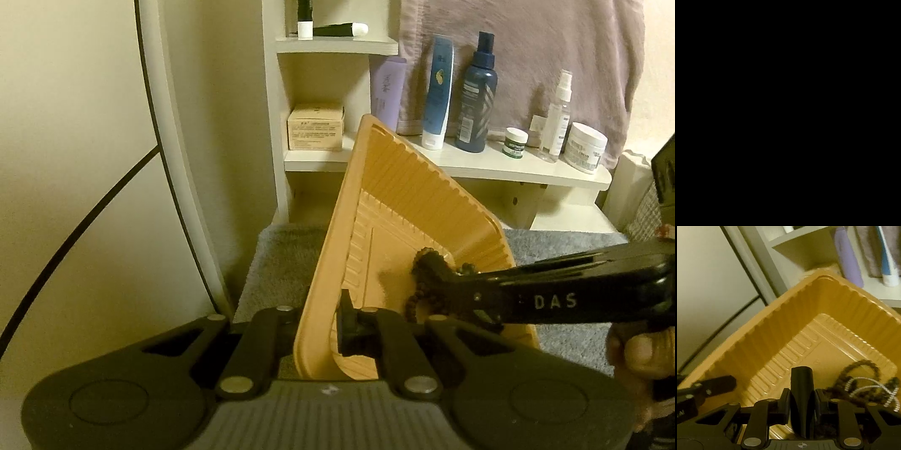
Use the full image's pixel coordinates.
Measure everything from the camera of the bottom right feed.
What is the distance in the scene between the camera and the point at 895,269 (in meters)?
0.206

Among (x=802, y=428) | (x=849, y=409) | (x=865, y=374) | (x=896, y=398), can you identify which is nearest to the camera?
(x=849, y=409)

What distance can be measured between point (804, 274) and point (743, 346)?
0.700 ft

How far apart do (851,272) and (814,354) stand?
14.9 cm

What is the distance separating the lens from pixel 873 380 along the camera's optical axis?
20.6cm

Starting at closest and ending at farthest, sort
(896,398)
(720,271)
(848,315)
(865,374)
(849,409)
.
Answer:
(849,409)
(896,398)
(865,374)
(848,315)
(720,271)

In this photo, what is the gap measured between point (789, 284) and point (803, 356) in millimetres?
159

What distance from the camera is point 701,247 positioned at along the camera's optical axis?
0.345 m

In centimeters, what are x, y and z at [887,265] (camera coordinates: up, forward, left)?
(11.4, 20.7, -14.5)

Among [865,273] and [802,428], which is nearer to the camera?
[802,428]

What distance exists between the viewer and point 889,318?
0.655ft

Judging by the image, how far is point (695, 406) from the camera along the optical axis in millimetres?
120

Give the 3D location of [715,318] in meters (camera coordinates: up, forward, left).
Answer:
(0.052, 0.409, 0.191)

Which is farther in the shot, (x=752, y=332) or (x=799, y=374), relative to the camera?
(x=752, y=332)

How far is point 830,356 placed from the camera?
0.760 ft

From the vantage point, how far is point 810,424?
0.104 m

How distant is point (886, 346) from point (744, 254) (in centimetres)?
40.8

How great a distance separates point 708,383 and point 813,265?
1.043ft

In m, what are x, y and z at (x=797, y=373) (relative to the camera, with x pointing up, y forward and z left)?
(-0.029, 0.135, -0.007)

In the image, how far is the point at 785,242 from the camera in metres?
0.293

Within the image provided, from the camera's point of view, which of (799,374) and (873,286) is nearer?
(799,374)

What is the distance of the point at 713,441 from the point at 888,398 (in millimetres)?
204

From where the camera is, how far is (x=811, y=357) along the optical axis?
23.2cm
